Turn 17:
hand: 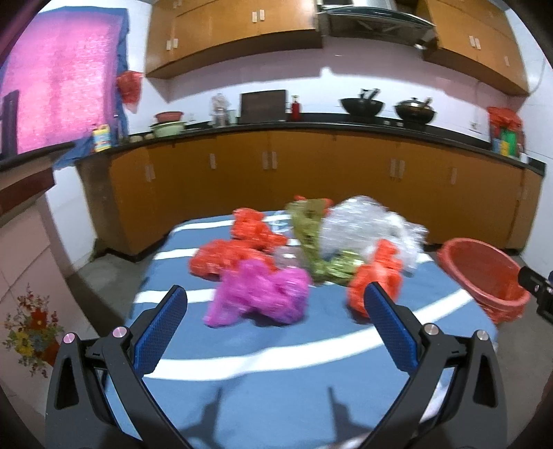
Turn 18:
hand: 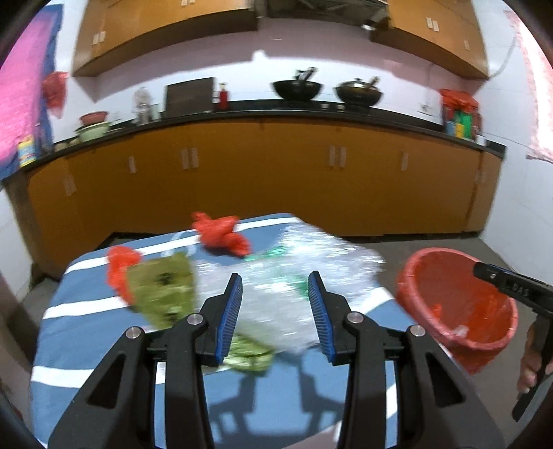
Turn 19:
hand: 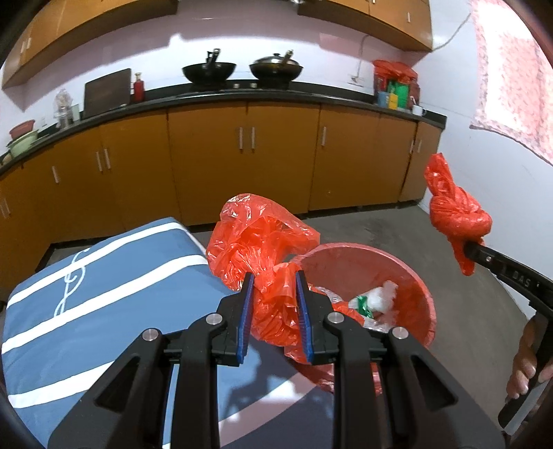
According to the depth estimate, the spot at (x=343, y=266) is 16.8 in from the camera.
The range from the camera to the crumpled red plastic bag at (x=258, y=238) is 5.2 in.
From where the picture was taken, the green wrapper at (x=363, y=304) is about 13.9 in away.
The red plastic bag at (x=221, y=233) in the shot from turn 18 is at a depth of 13.6 in.
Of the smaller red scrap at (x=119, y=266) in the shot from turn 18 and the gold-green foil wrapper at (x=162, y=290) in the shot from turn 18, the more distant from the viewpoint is the smaller red scrap.
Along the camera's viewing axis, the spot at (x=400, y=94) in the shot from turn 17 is 50.6 in out.
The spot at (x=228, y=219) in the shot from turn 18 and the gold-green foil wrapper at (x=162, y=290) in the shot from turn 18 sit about 8.2 in from each other.
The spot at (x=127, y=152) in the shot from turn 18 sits 39.5 in from the camera.
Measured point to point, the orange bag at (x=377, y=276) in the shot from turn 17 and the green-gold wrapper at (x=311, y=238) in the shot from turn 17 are 4.5 in apart.
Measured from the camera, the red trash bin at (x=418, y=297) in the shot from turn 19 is 12.2 in away.
